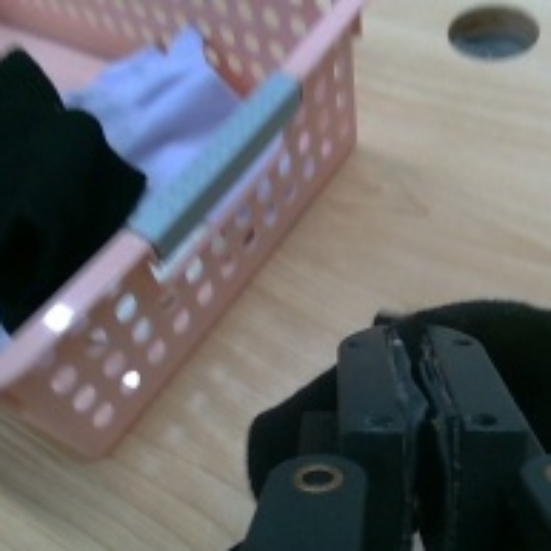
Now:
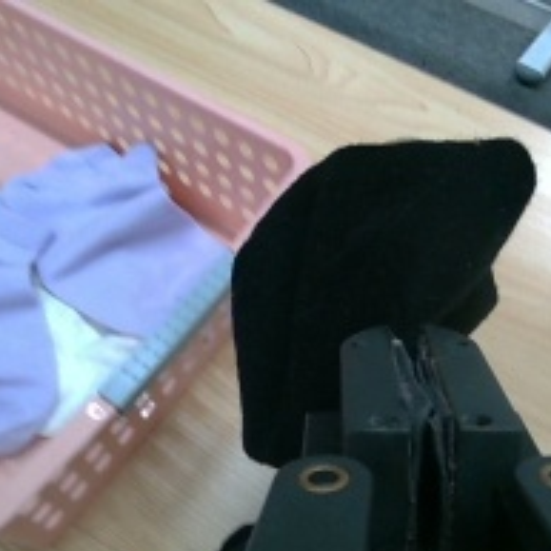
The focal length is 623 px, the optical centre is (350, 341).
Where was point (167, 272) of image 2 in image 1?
hidden
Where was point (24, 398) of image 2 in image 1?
hidden
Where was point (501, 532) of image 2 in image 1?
on the gripper
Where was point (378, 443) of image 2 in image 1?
on the gripper
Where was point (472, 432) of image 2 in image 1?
on the gripper
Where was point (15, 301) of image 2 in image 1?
hidden
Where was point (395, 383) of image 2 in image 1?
on the gripper
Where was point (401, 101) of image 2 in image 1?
out of view
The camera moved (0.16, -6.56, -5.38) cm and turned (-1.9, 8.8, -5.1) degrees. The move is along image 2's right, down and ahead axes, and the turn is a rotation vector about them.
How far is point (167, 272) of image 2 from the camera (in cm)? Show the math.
Match in image 1: hidden, so can't triangulate
Depth by eye ≈ 33.7 cm
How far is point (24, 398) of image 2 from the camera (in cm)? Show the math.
Match in image 1: hidden, so can't triangulate
Depth by eye ≈ 29.7 cm
